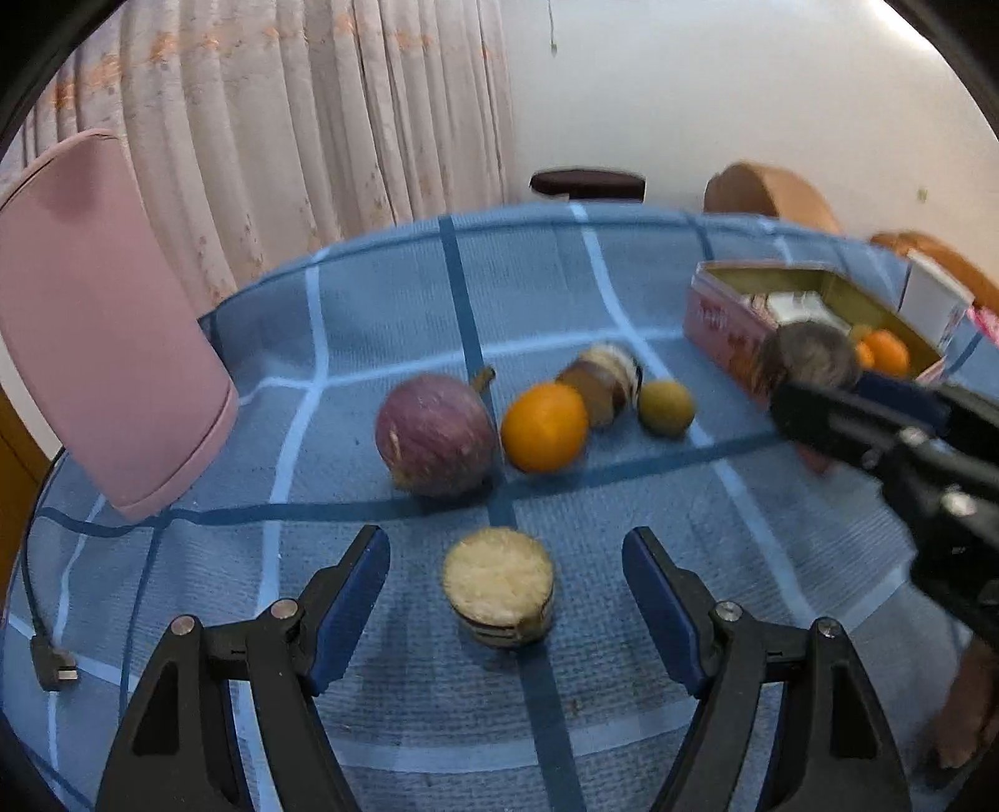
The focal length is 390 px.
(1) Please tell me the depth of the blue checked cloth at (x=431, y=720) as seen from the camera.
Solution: 3.8 inches
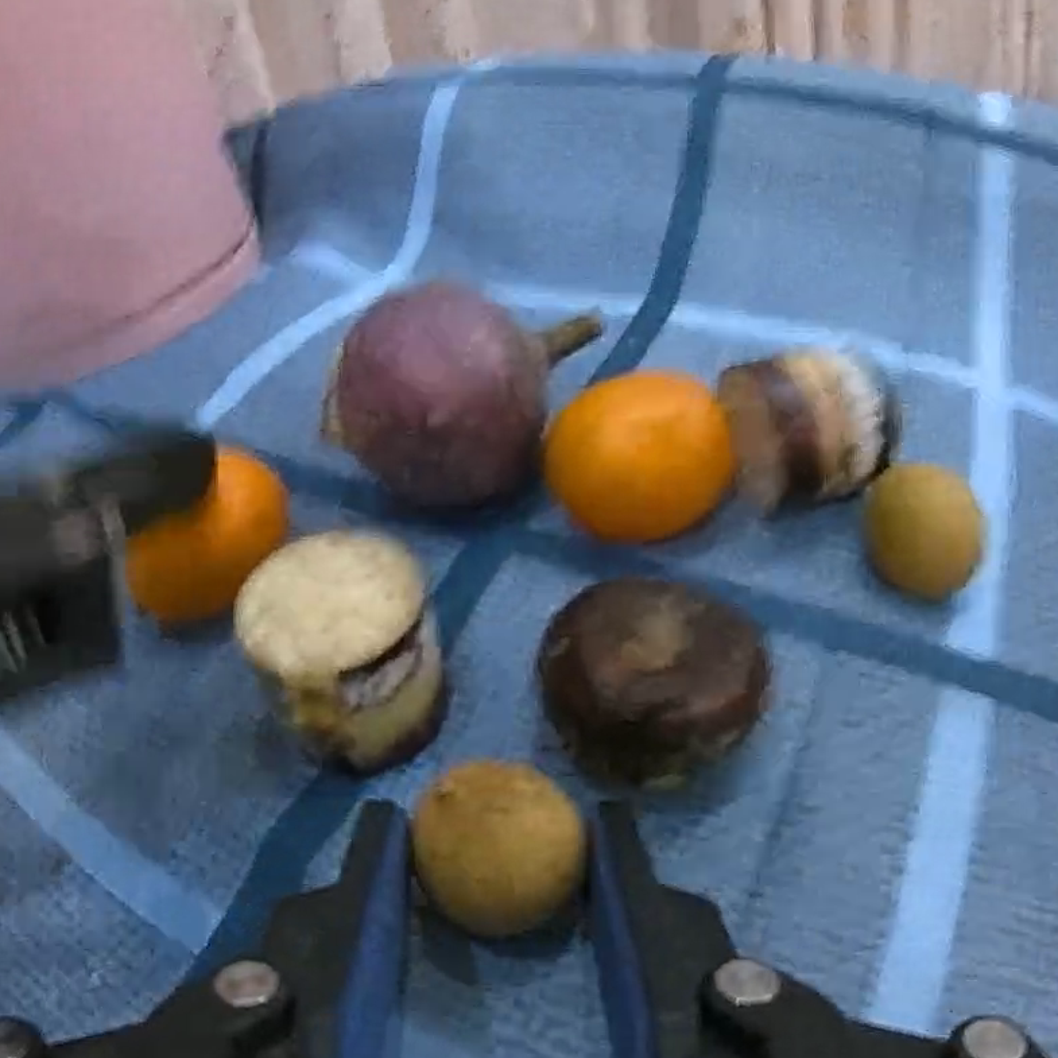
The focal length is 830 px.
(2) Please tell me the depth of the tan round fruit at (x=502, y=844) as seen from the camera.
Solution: 4.3 inches
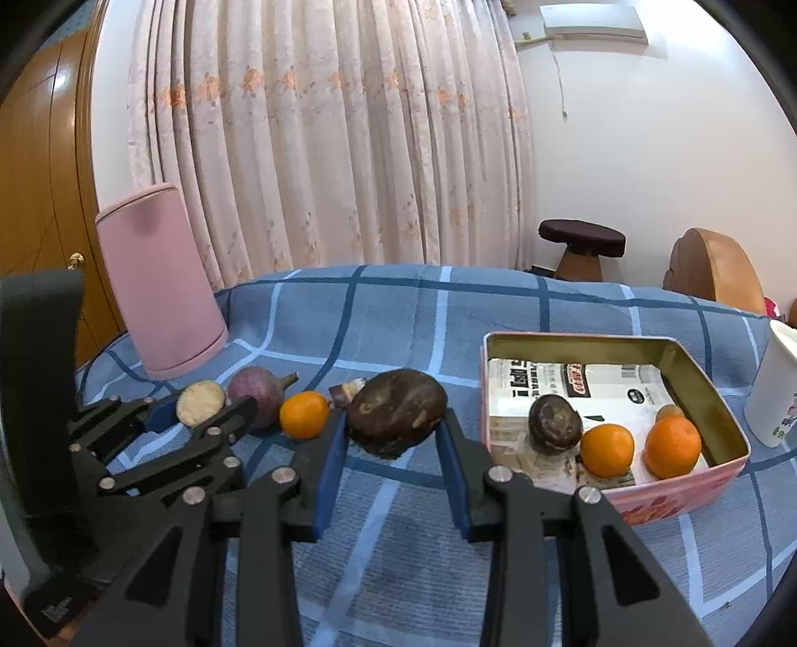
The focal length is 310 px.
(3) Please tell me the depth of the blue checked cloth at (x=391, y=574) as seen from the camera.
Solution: 5.0 inches
